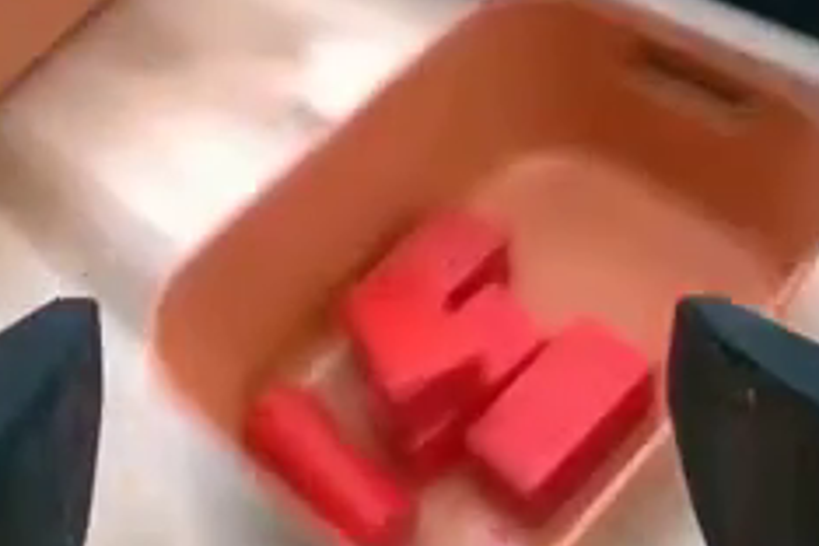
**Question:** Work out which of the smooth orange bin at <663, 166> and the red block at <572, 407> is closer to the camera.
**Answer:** The red block.

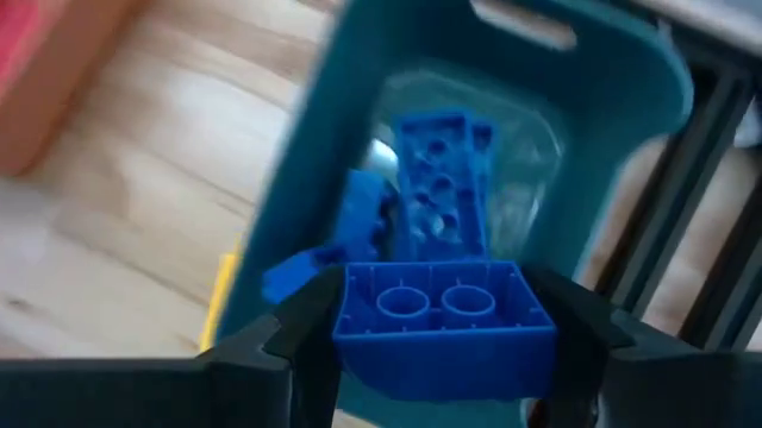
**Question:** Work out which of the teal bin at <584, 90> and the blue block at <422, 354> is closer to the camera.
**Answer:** The blue block.

